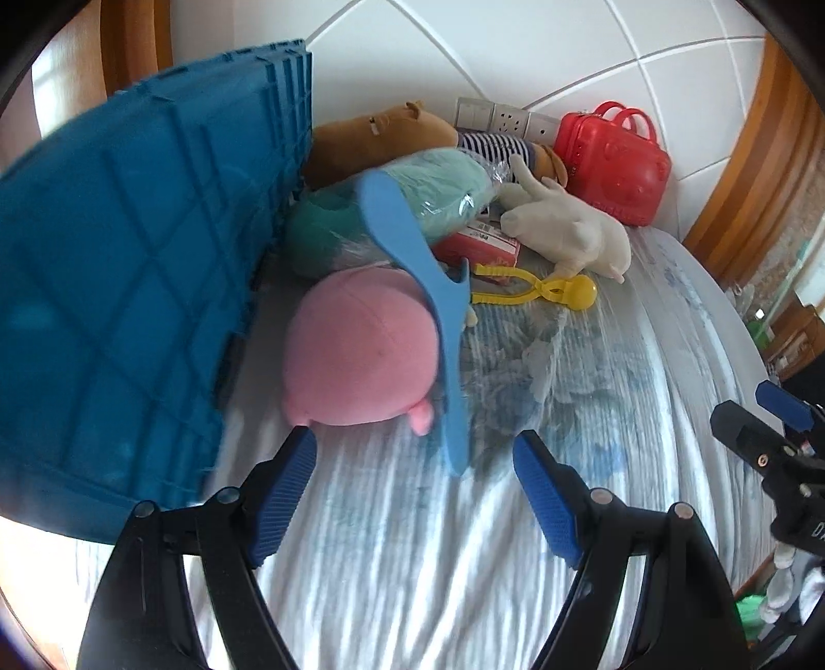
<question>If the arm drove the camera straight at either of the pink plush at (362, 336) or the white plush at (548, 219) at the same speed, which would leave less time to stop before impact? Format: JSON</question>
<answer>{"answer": "the pink plush"}</answer>
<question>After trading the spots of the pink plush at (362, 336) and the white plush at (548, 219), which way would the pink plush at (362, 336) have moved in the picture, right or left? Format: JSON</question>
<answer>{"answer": "right"}</answer>
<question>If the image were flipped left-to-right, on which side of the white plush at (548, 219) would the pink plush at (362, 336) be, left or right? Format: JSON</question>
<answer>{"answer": "right"}</answer>
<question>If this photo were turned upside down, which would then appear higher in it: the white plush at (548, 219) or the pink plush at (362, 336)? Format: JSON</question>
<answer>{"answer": "the pink plush"}</answer>
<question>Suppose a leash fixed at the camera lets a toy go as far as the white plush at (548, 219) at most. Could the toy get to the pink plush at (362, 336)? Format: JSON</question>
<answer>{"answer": "yes"}</answer>
